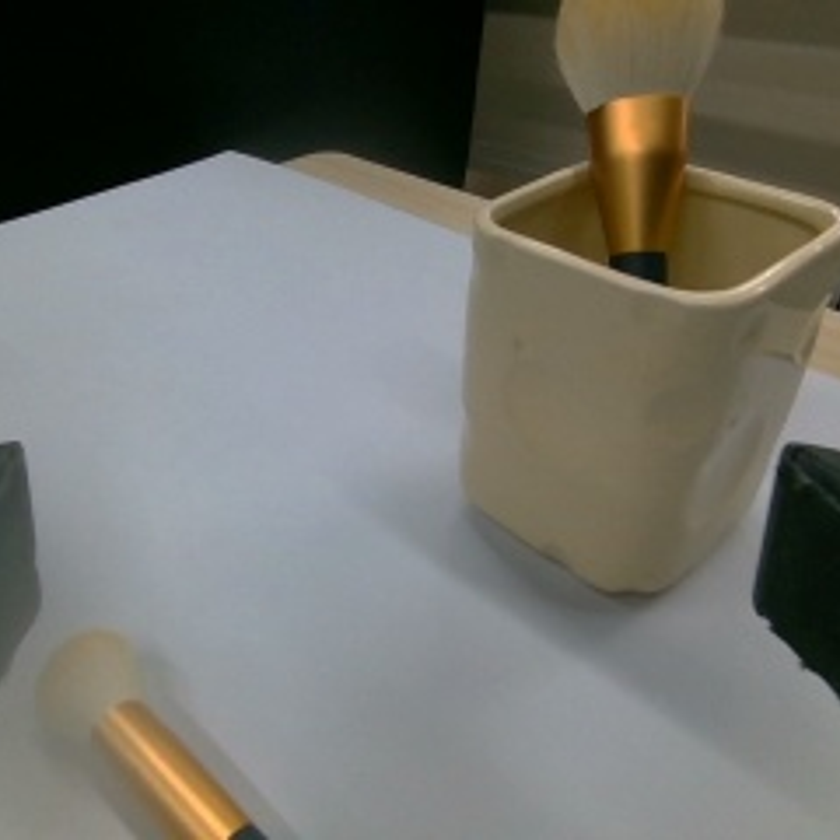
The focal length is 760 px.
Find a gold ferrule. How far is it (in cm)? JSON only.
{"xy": [642, 124], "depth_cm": 22.3}
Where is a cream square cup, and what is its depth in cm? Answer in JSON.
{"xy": [631, 376], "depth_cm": 19.0}
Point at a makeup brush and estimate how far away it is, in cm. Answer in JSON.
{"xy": [635, 43], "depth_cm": 21.8}
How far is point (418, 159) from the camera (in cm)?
131.0
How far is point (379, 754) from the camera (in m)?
0.204
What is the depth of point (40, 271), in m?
0.463
